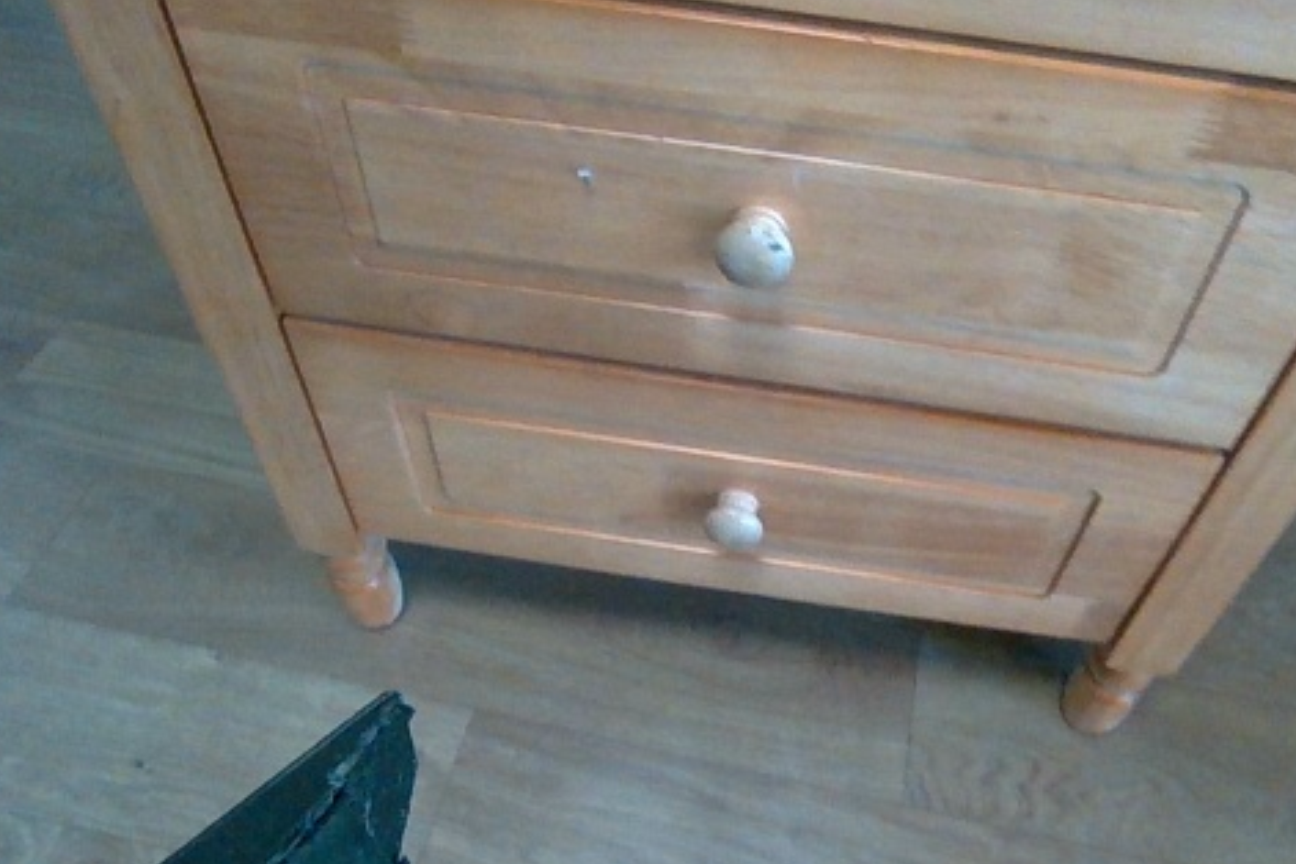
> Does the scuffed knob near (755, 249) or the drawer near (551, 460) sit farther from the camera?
drawer
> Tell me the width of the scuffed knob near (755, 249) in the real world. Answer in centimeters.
2.4
